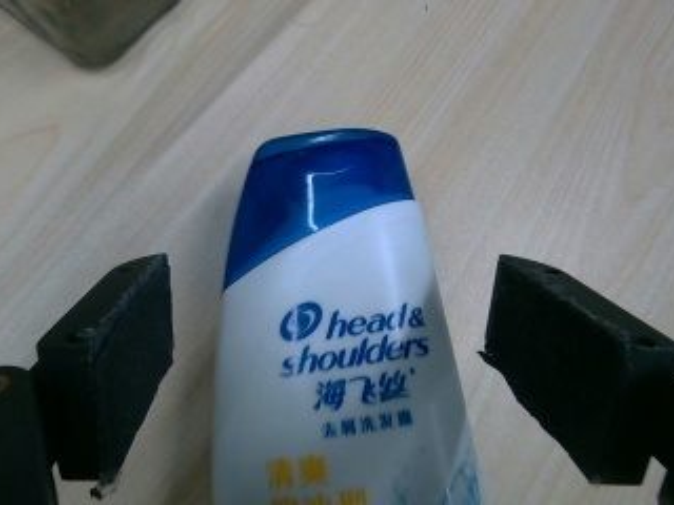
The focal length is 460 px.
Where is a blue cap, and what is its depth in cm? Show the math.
Location: (325, 173)
Opposite edges: (236, 219), (398, 142)
Size in pixels = √((398 − 236)² + (219 − 142)²) = 179 px
Physical size ≈ 4.6 cm
Distance = focal length × physical size / size in pixels = 460 × 4.6 / 179 = 11.8 cm
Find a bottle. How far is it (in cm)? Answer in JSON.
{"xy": [342, 432], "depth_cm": 9.2}
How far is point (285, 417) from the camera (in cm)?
9.4
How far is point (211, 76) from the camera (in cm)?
15.2
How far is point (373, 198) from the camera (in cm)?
10.7
